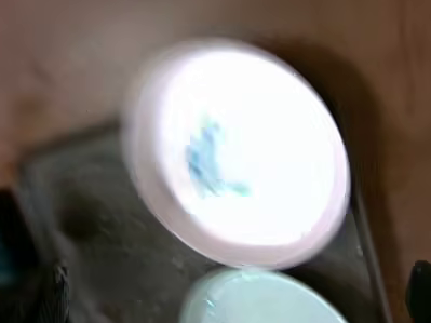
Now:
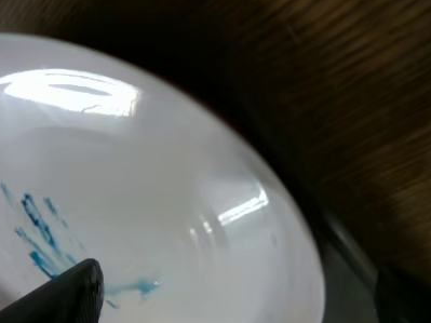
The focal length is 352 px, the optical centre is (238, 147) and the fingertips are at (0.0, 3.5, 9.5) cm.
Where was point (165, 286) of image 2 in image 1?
[249, 193]
